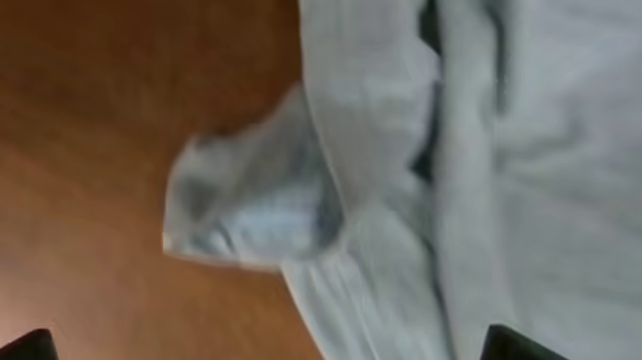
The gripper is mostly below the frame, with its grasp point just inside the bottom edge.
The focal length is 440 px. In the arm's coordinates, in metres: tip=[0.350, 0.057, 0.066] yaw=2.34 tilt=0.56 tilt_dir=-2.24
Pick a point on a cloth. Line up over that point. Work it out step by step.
Cloth: at (464, 185)
Going straight down, the gripper lands at: (286, 303)
Error right in the image ≈ 0.062 m
Error up in the image ≈ 0.044 m
Image right, in the arm's axes = (cos(yaw), sin(yaw)) = (cos(2.34), sin(2.34)) = (-0.696, 0.718)
Image up, in the arm's axes = (-sin(yaw), cos(yaw)) = (-0.718, -0.696)
Move = error right × image right + error up × image up = 0.062 × (-0.696, 0.718) + 0.044 × (-0.718, -0.696) = (-0.075, 0.014) m
Target = tip + move = (0.350, 0.057) + (-0.075, 0.014) = (0.275, 0.071) m
Length of the move = √((-0.075)² + 0.014²) = 0.076 m
Lined up before the move (within 0.02 m)? 0.076 ≥ 0.02, so no
